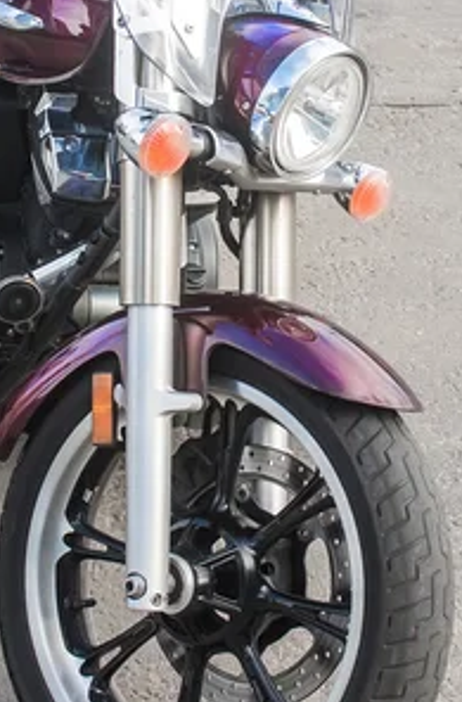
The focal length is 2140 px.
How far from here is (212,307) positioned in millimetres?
3163

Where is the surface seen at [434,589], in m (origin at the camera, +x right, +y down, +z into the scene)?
(0.29, 0.33, 3.04)

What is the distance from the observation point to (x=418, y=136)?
5.50 meters

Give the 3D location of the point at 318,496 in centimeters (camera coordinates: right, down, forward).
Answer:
(13, 21, 317)

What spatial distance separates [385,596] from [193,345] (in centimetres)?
45

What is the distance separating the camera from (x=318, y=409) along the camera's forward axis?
3051 mm

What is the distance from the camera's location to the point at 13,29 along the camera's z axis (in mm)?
3466

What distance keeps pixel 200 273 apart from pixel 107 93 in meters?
0.34

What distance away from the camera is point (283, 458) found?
3.24 meters

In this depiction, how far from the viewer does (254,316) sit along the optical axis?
10.3 feet

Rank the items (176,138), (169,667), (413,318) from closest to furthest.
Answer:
(176,138)
(169,667)
(413,318)

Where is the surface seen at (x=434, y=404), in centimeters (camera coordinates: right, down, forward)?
(42, 11, 444)

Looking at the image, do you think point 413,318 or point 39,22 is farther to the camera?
point 413,318

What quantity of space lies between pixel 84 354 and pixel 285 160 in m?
0.46

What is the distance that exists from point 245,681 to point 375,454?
538 millimetres

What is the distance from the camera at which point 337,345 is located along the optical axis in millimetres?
3079

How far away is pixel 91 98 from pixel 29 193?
353 millimetres

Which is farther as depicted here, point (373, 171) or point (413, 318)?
point (413, 318)

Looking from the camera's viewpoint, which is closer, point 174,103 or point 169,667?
point 174,103

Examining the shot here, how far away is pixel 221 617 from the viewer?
3297 mm

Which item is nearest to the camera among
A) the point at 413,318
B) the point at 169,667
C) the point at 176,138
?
the point at 176,138

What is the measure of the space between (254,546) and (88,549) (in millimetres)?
302

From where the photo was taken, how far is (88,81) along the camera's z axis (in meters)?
3.52
